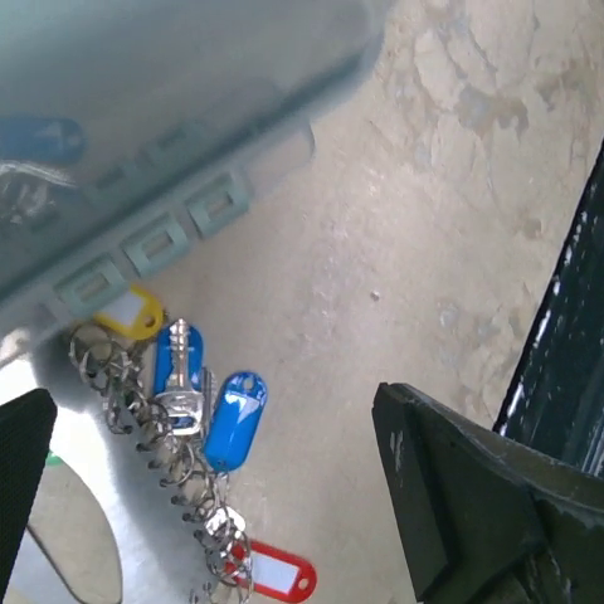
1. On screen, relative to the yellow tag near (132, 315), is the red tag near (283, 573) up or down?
down
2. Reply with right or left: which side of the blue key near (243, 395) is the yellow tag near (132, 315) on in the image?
left
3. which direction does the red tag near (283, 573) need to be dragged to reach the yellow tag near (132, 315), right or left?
left
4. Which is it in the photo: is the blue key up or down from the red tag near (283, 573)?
up
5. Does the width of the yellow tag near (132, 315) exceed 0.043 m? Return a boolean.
false
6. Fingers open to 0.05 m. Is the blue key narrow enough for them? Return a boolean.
true
